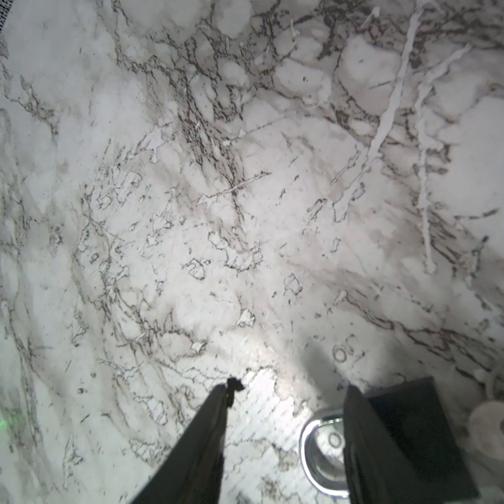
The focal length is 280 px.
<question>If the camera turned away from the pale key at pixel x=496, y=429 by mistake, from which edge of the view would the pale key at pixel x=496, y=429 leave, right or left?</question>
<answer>right</answer>
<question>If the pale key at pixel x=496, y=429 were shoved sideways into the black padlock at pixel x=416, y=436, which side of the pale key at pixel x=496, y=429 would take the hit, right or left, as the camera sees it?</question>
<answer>left</answer>
